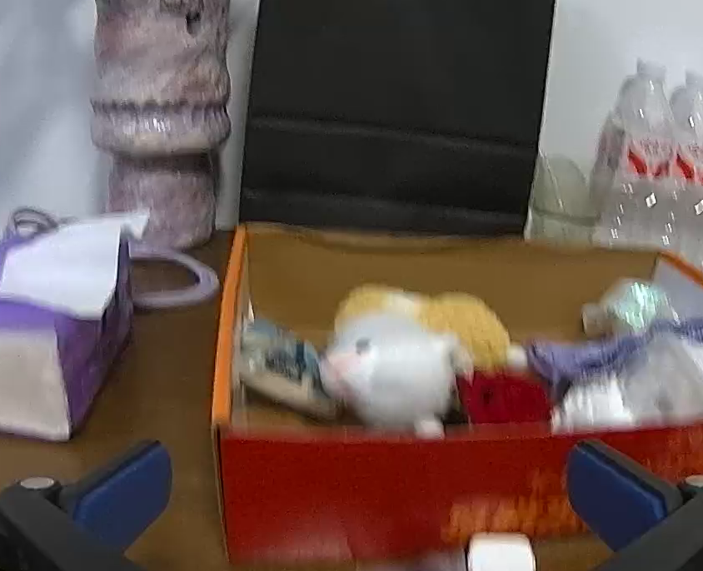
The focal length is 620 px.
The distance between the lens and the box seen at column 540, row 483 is 22.9 centimeters.
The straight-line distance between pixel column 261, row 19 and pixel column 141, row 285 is 24.1 centimeters.
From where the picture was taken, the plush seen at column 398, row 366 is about 27.8 centimeters away.
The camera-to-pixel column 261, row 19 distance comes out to 48.4 centimeters.
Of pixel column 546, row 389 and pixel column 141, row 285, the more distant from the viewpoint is pixel column 141, row 285.
